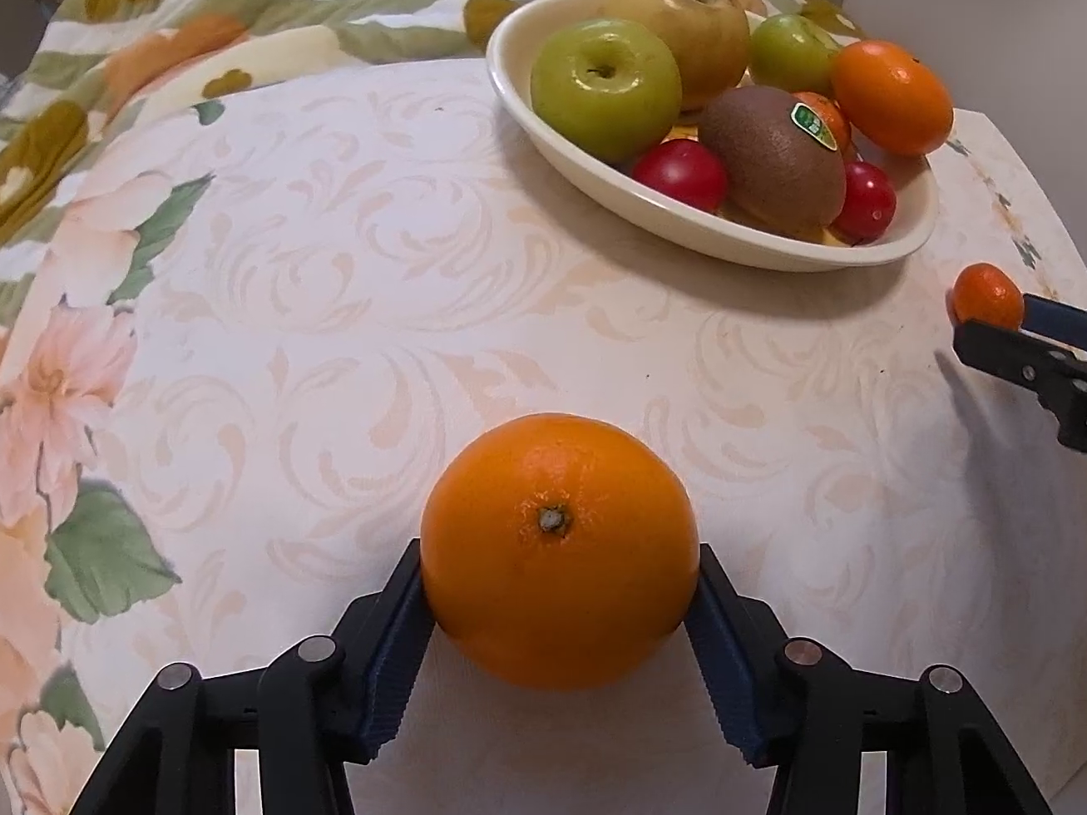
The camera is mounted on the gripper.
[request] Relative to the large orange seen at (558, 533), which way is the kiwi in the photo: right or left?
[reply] right
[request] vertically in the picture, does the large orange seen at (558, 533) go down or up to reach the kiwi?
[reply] up
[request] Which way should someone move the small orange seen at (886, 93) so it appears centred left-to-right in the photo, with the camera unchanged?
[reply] left
